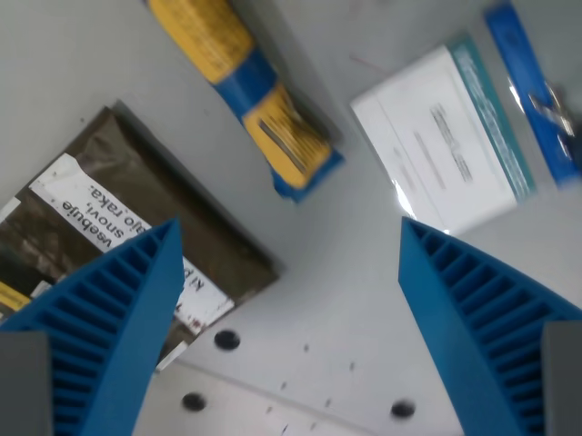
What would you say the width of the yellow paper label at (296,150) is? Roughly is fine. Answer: 1 inch
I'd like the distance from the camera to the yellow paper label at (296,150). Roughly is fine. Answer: 12 inches
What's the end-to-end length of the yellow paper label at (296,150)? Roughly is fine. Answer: 2 inches
